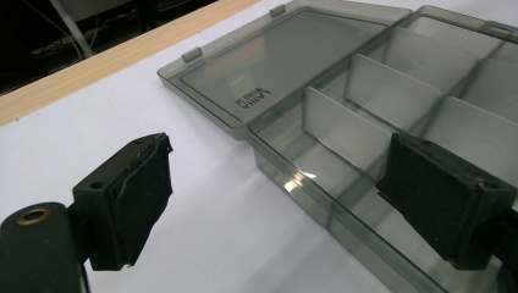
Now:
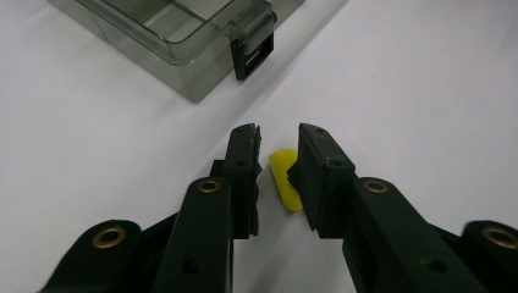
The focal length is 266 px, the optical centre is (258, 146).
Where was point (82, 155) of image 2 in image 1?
out of view
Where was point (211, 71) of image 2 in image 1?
out of view
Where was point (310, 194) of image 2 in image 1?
on the gripper
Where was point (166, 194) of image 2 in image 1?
out of view
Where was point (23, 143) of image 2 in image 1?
out of view
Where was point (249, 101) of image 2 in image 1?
out of view
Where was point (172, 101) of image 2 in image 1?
out of view
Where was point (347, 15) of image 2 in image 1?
out of view
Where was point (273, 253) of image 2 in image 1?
out of view
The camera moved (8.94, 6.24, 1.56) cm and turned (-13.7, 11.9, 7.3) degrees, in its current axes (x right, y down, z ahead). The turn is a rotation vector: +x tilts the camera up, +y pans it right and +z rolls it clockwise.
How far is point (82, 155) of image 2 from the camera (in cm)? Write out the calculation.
Same point in image 1: out of view, so can't triangulate
Estimated depth ~ 12.1 cm
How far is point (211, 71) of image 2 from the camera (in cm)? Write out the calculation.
Same point in image 1: out of view, so can't triangulate
Estimated depth ~ 12.2 cm
